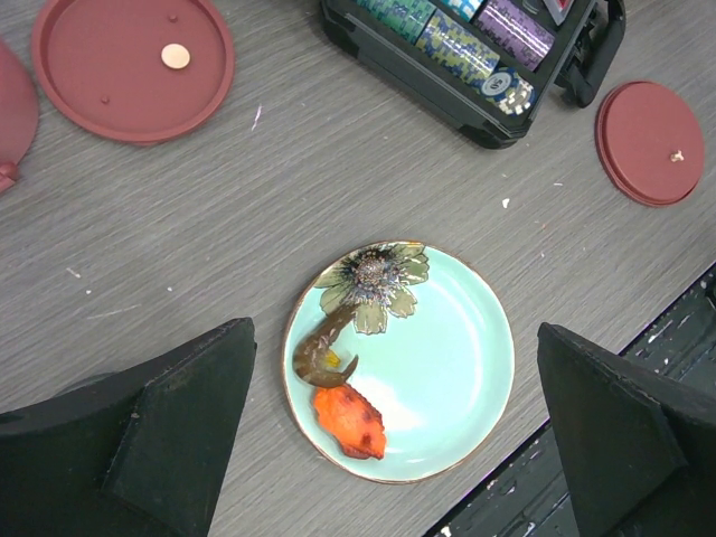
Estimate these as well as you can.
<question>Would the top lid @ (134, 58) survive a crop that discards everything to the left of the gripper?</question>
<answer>no</answer>
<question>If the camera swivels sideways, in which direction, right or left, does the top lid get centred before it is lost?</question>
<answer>left</answer>
